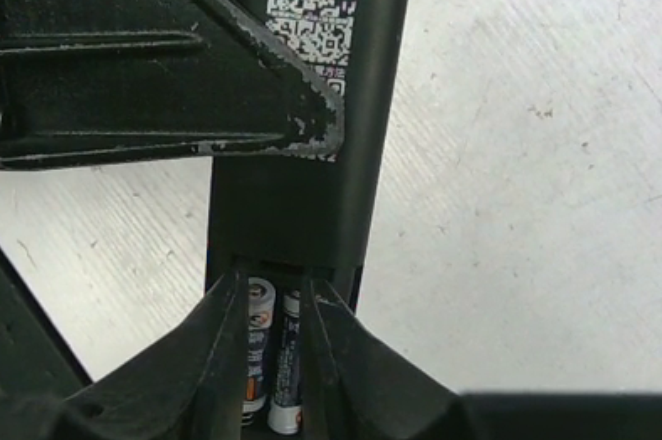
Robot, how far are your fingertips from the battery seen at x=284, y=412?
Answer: The battery seen at x=284, y=412 sits 47 millimetres from the gripper's fingertips.
